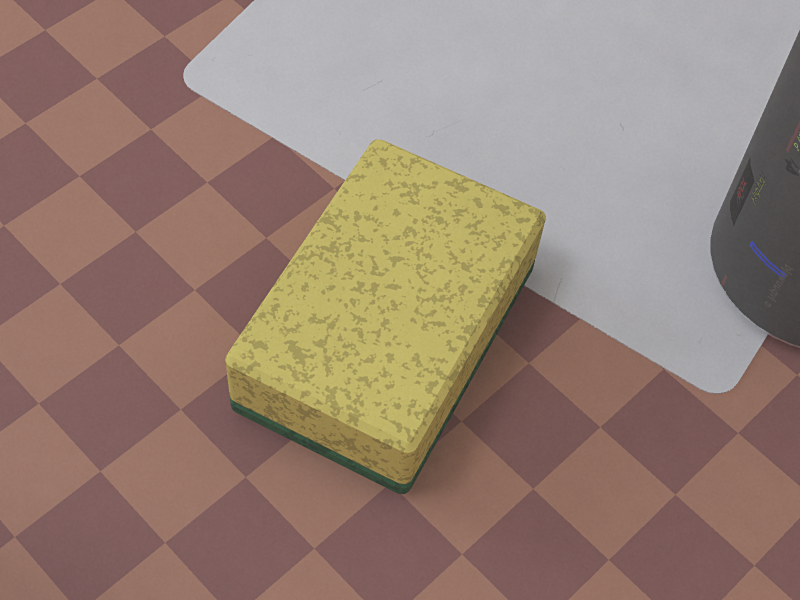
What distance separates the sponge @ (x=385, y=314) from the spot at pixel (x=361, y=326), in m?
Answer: 0.008 m
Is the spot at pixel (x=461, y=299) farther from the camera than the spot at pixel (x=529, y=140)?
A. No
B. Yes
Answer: A. No
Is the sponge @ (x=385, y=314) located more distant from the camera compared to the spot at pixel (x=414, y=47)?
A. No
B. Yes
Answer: A. No
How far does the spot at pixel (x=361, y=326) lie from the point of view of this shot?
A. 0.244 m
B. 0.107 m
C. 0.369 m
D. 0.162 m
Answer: C. 0.369 m
